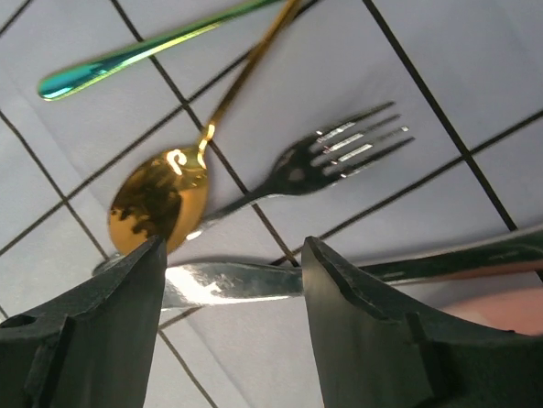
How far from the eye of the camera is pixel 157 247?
127 mm

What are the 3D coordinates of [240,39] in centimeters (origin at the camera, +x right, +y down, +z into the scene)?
(-1.3, -6.7, 16.0)

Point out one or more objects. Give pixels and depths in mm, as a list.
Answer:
- gold spoon [159,198]: 165 mm
- knife [241,283]: 186 mm

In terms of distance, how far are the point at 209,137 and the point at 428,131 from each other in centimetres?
9.0

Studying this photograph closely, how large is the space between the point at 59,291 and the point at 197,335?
0.08m

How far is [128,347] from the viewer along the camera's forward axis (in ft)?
0.30

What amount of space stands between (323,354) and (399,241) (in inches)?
2.85

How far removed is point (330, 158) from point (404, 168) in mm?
29

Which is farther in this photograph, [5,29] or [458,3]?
[5,29]

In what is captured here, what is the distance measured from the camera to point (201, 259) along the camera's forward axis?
18.9 cm

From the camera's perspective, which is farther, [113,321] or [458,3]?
[458,3]

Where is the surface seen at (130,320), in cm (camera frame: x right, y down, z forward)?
(-3.5, 2.8, 9.4)

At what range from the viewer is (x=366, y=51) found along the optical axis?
154 mm

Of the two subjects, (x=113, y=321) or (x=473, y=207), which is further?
(x=473, y=207)

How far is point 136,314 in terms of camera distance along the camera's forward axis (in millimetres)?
100

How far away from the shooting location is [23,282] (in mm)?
211

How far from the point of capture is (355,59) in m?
0.15

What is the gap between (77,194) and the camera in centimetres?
19.1
